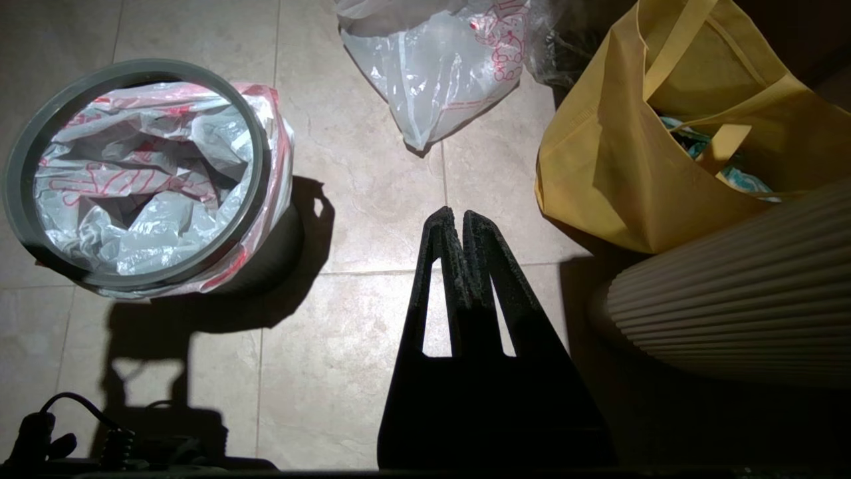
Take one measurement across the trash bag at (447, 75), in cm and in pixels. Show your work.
Physical span ≈ 26.6 cm
Edge pixels: (364, 75), (520, 75)
Apparent span = 520 − 364 = 156 px
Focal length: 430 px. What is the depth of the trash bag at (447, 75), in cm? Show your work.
Depth = focal length × physical span / apparent span = 430 × 26.6 / 156 = 73.3 cm
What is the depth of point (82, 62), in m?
0.773
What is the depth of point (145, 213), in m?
0.445
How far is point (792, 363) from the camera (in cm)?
36.4
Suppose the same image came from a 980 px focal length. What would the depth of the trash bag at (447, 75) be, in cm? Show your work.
Depth = focal length × physical span / apparent span = 980 × 26.6 / 156 = 167.1 cm
